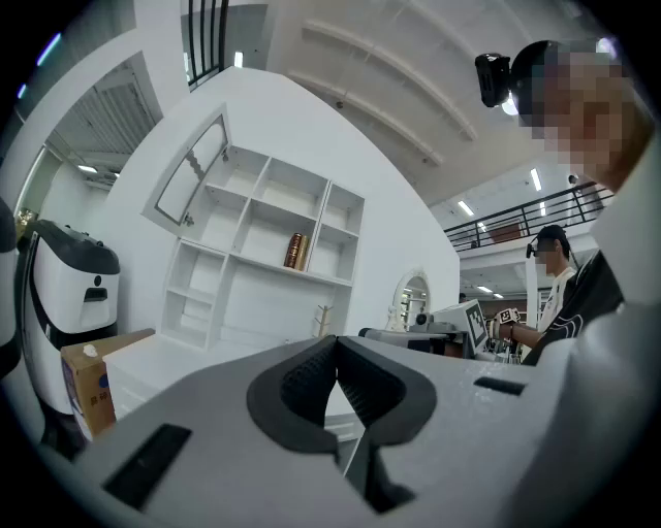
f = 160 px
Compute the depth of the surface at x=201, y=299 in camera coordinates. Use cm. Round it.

60 cm

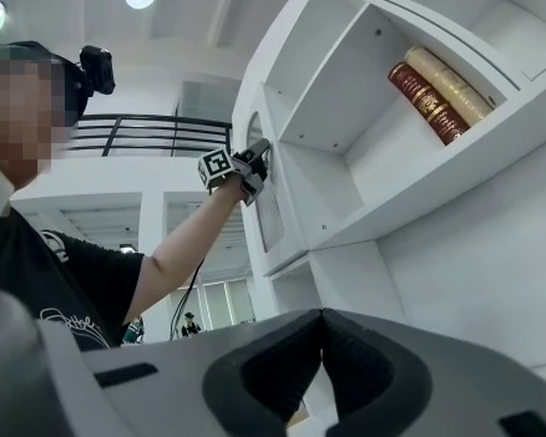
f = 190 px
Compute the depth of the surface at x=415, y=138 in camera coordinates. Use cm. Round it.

35 cm

